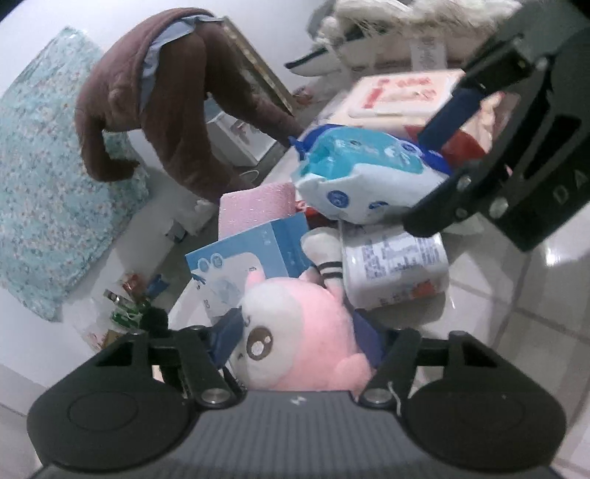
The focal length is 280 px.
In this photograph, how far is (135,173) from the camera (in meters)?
1.279

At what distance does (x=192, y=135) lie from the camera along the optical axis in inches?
26.75

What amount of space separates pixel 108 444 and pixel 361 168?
0.152m

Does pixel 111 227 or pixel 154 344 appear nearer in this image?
pixel 154 344

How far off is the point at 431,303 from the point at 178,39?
28.97 inches

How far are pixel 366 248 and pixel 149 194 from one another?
1515 millimetres

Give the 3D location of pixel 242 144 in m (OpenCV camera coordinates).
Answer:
(-0.300, -0.579, 1.402)

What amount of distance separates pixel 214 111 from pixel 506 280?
1484 mm

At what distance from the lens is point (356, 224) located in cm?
16.9

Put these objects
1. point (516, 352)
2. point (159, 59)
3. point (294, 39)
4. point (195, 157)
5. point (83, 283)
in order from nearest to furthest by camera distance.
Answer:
point (516, 352) < point (159, 59) < point (195, 157) < point (83, 283) < point (294, 39)

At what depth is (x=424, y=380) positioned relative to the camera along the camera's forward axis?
141mm

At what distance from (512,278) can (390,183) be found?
0.111 metres

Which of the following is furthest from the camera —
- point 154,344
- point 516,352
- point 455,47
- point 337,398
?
point 455,47

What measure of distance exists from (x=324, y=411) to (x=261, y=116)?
1087 mm

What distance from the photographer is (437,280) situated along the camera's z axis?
0.480 ft

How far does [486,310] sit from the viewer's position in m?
0.145

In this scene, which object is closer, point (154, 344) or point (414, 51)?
point (154, 344)

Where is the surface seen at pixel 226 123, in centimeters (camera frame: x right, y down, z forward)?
(-37.2, -67.3, 130.6)

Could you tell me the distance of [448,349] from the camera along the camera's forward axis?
78 mm

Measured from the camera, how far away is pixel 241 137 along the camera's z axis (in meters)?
1.387

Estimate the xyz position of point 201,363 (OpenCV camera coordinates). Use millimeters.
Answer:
(-29, 34, 74)

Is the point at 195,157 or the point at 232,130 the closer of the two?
the point at 195,157

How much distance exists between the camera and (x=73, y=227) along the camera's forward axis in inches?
43.34
